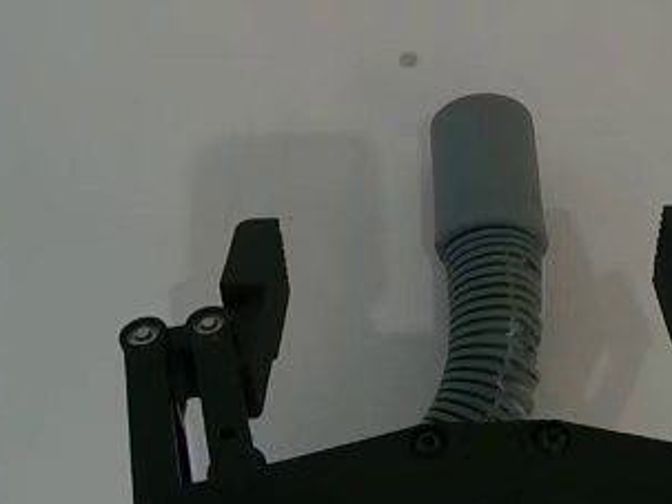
How far does the spot at pixel 227,163 lie from the point of view of this shot? I need it in cm. A rough figure will do. -> Maybe 27 cm.
Which is the more distant of the spot at pixel 406,12 and the spot at pixel 92,429? -> The spot at pixel 406,12 is the farther one.
What's the spatial distance between the spot at pixel 406,12 and the spot at pixel 313,169? I need it in cm. A rough figure will do. -> That's roughly 7 cm.
For this image, determine the depth of the spot at pixel 18,21. I need it in cm. A rough figure will do. -> The spot at pixel 18,21 sits about 30 cm away.
How far back from the lens is the spot at pixel 313,169? I need it in cm. A rough figure will do. -> About 26 cm from the camera.
